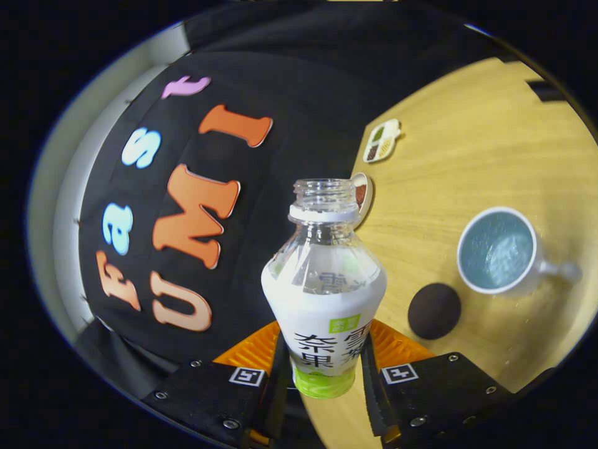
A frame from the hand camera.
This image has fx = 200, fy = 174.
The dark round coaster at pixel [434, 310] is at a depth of 22.4 cm.
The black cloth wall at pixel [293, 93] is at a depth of 71.4 cm.
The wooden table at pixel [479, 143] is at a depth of 21.5 cm.
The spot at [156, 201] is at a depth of 64.1 cm.
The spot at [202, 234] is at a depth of 66.9 cm.
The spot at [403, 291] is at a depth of 30.3 cm.
